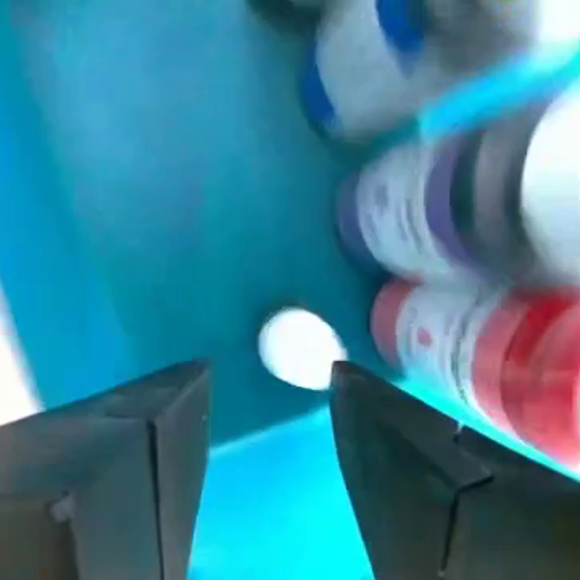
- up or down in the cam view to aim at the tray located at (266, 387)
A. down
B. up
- A
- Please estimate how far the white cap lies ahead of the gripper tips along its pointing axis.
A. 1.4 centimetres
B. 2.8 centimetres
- B
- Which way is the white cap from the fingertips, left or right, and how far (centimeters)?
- right 0.8 centimetres
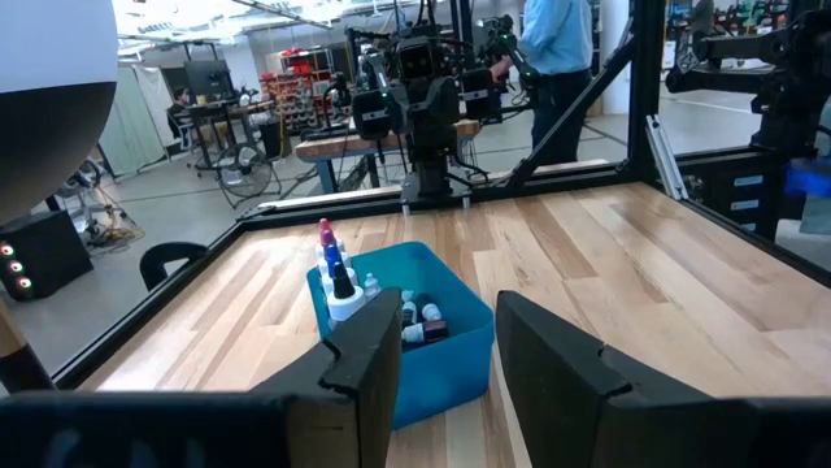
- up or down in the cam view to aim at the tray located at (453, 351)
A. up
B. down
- B
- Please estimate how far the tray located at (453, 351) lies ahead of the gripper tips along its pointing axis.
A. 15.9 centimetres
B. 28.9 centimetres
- A
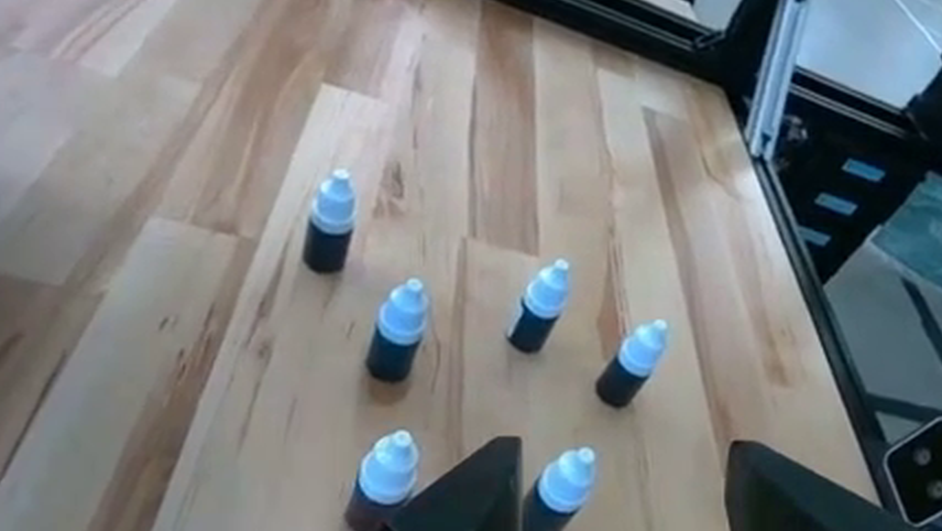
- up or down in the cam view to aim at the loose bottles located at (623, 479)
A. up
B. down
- B
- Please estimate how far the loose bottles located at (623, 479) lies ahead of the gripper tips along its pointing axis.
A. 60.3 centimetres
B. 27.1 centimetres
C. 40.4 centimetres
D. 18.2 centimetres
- D
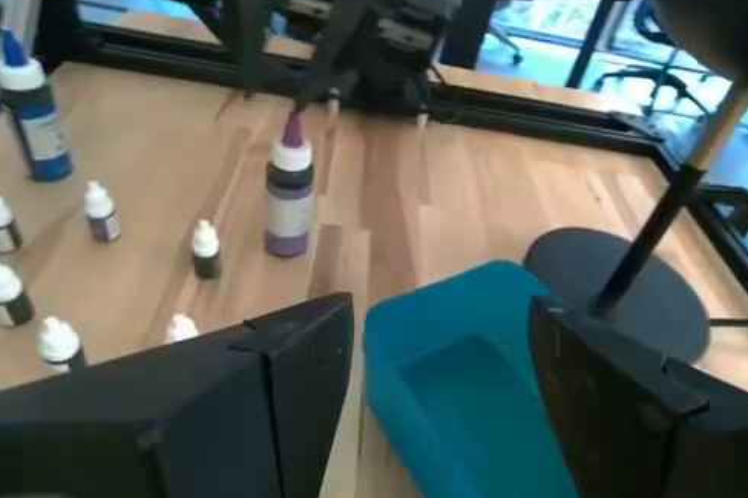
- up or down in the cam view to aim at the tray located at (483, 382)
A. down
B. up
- A
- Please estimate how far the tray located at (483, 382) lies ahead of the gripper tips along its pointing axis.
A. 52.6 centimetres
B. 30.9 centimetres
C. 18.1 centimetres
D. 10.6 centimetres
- C
